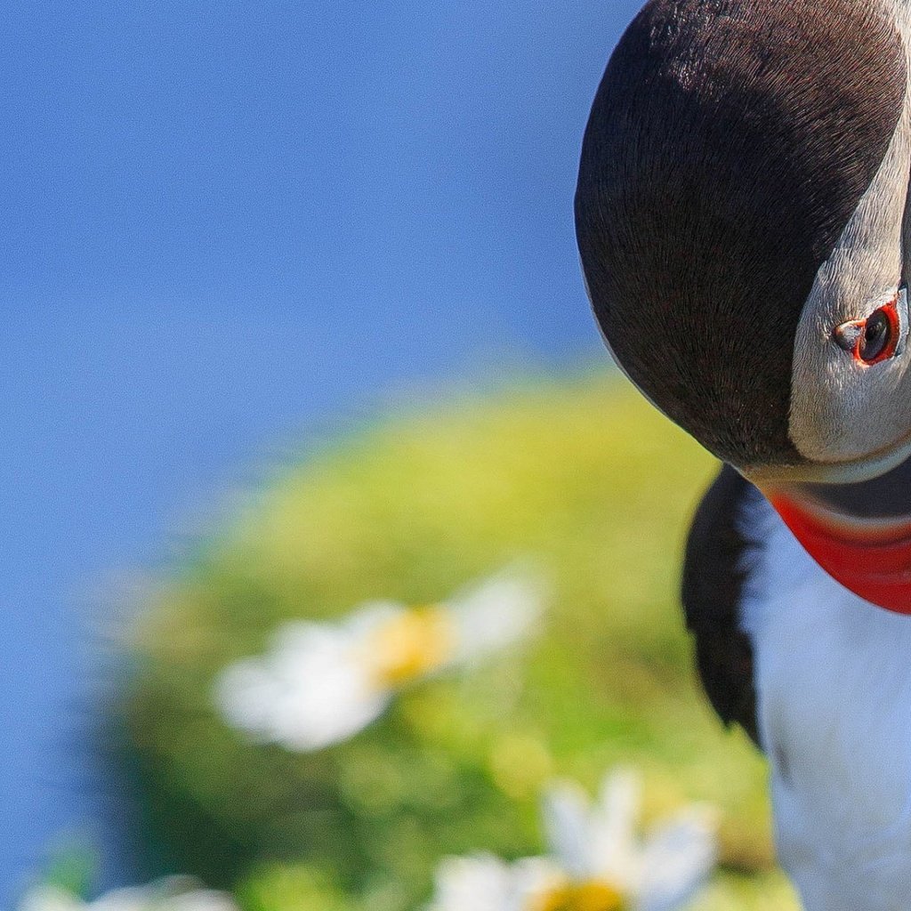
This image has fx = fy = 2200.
- Which of the two, the white daisy flower near [368, 661] or point [719, 648], is further from the camera?
- The white daisy flower near [368, 661] is the more distant one.
- Is point [821, 487] or is point [207, 640] the farther one from the camera?
- Looks like point [207, 640].
- What is the direct line distance between point [868, 16] and the white daisy flower near [368, 661]?
- I get 13.2 cm.
- Give the depth of point [868, 16] relative to the camera.
- Depth: 16.2 cm.
- Please compute the straight-line distance between point [821, 487] and point [719, 648].
- Somewhere around 4.5 cm.
